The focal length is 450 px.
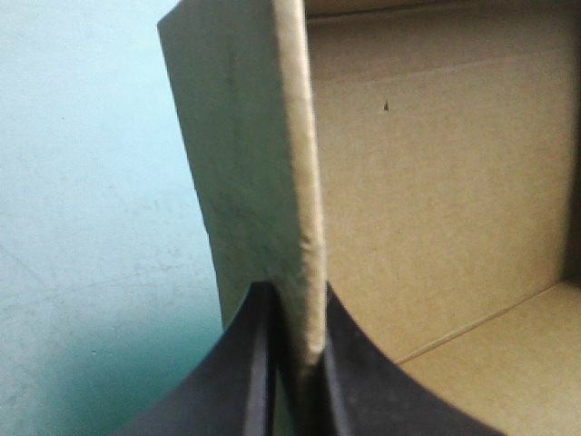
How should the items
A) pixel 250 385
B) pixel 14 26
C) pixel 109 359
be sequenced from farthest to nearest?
pixel 14 26 > pixel 109 359 > pixel 250 385

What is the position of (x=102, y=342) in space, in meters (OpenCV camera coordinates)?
(-0.123, 0.098, 0.300)

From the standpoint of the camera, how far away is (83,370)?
28.7 cm

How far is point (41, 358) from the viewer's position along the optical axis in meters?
0.28

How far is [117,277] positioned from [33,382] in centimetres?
8.1

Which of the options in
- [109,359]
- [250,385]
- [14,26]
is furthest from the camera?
[14,26]

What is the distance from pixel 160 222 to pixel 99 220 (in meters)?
0.04

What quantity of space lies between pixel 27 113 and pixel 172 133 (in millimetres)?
116

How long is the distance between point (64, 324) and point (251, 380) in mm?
266

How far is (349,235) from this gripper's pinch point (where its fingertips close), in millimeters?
76

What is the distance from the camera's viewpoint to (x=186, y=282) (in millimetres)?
349

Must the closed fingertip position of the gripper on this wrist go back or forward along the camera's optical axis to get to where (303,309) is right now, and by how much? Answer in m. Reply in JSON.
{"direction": "back", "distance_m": 0.026}

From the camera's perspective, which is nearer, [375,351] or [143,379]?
[375,351]

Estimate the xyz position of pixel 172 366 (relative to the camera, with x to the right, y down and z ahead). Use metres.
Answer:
(-0.080, 0.119, 0.314)

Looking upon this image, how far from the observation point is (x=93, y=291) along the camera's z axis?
1.025 feet

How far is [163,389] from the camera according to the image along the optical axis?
0.30 m

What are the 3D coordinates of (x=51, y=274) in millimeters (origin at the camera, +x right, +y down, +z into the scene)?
(-158, 53, 304)

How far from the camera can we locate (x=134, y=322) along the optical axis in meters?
0.32

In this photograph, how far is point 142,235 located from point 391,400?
0.31 metres

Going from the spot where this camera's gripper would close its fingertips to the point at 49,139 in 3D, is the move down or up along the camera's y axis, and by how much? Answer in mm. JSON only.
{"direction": "up", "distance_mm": 76}

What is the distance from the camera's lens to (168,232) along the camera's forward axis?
14.31 inches

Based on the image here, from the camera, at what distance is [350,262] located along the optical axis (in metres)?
0.19

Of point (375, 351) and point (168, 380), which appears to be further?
point (168, 380)

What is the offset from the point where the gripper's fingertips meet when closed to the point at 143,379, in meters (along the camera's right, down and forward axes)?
(-0.097, 0.091, 0.182)

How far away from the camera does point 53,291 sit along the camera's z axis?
0.984 feet

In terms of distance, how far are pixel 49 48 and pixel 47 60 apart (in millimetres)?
15

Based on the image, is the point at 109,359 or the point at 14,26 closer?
the point at 109,359
